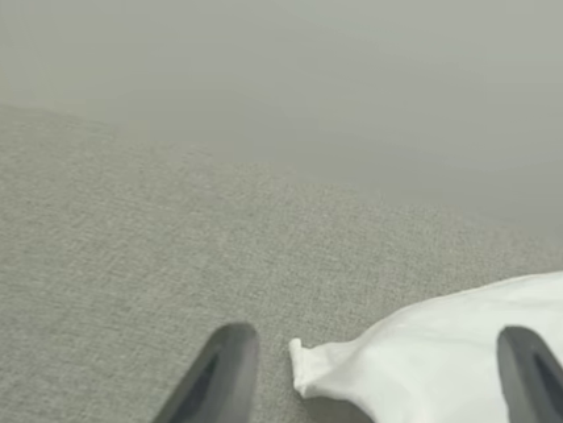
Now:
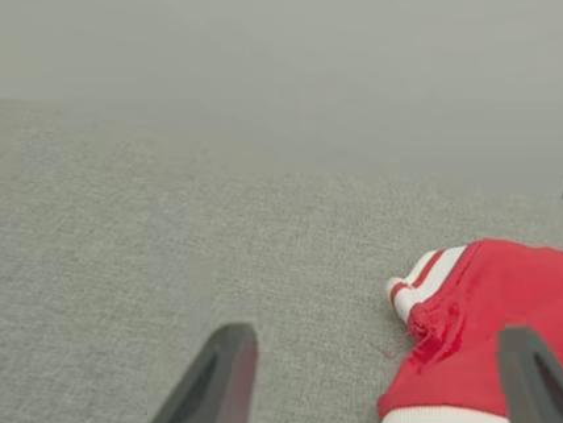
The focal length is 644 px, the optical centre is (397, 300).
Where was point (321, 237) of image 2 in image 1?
[392, 294]
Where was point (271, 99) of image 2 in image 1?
[328, 124]
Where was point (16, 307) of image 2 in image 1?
[59, 366]
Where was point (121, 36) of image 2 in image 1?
[180, 51]
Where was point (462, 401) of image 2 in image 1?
out of view
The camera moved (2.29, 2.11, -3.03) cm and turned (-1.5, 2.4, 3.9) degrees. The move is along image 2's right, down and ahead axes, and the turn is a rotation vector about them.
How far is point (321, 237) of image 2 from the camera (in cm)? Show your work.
Same point in image 1: (392, 294)
Lens distortion: small
Corrected for the turn = (392, 294) rotated by (1.5, -2.4, -3.9) degrees = (364, 278)
Parallax in x = 364 - 321 = 43 px
Pixels from centre = 364 - 397 = -33 px
Depth = (focal length × move right - pixels from centre × move ahead) / parallax = (644 × 2.29 - (-33) × (-3.03)) / 43 = (1474.76 - 99.99) / 43 = 1374.77 / 43 = 32.0 cm
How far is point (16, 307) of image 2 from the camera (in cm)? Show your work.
Same point in image 1: (59, 366)
Lens distortion: small
Corrected for the turn = (59, 366) rotated by (1.5, -2.4, -3.9) degrees = (30, 375)
Parallax in y = 375 - 307 = 68 px
Pixels from centre = 375 - 300 = 75 px
Depth = (focal length × move down - pixels from centre × move ahead) / parallax = (644 × 2.11 - 75 × (-3.03)) / 68 = (1358.84 - (-227.25)) / 68 = 1586.09 / 68 = 23.3 cm
